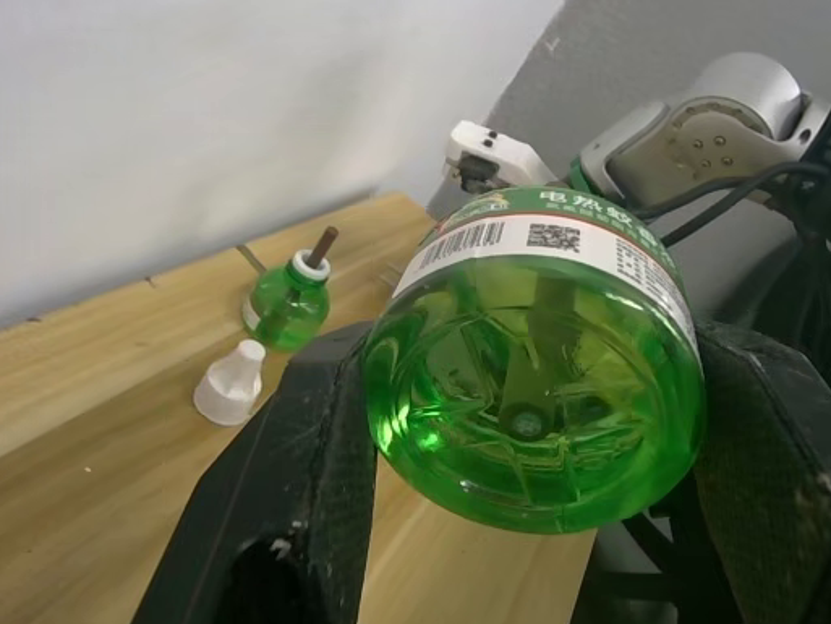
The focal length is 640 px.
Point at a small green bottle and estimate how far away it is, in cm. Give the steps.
Location: (287, 305)
Endpoints: (272, 269), (327, 305)
Apparent size = √((327 - 272)² + (305 - 269)²) = 66 px
True size ≈ 3.8 cm
Depth = focal length × true size / apparent size = 640 × 3.8 / 66 = 36.8 cm
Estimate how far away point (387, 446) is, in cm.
9.2
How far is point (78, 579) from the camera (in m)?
0.23
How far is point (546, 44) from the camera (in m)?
0.72
